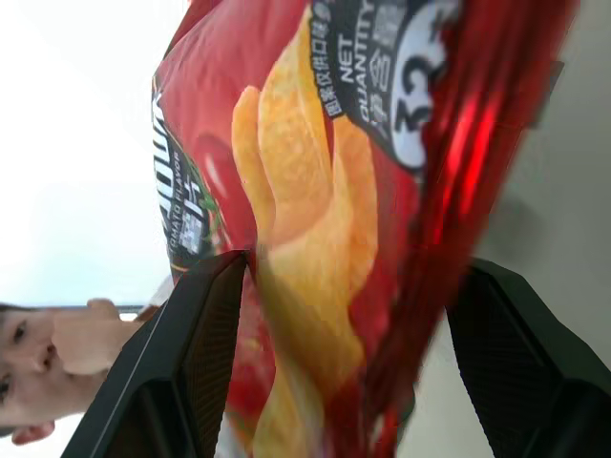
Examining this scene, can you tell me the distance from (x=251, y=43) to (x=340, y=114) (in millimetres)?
31

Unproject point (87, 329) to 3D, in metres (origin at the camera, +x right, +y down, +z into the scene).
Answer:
(-0.232, 0.105, 0.399)

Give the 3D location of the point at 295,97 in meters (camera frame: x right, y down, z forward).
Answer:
(-0.002, -0.027, 0.077)

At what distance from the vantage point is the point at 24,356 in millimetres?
417

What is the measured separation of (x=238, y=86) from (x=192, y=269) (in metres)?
0.05

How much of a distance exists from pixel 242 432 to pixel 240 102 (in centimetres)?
9.8

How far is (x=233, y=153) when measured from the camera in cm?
9.8

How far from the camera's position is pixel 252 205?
0.10m

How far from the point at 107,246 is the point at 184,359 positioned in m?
0.86

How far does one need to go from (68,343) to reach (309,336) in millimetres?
414

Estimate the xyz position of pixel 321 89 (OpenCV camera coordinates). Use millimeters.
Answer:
(3, -27, 71)

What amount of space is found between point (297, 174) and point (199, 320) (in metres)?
0.04

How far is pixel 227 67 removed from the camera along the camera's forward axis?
9.3 cm

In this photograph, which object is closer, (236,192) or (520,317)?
(520,317)

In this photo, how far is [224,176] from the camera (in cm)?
10.5

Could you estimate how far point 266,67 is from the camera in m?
0.08

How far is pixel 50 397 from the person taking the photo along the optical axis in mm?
414

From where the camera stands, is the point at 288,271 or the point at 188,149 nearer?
the point at 288,271

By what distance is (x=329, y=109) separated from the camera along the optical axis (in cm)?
7.0

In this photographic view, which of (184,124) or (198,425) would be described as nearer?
(198,425)

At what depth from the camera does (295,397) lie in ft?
0.30
